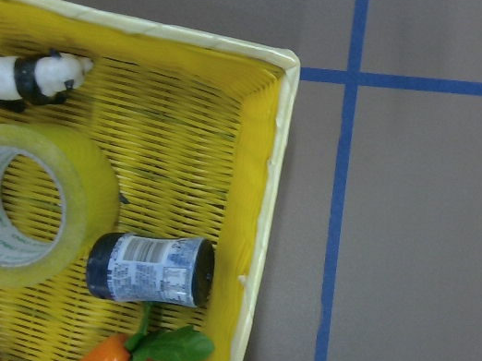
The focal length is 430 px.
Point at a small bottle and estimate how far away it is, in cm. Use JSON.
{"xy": [130, 267], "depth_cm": 29.1}
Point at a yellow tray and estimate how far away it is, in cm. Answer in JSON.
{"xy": [186, 108], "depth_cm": 32.3}
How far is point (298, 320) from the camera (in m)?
0.346
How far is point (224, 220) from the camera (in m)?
0.323
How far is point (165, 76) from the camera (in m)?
0.319
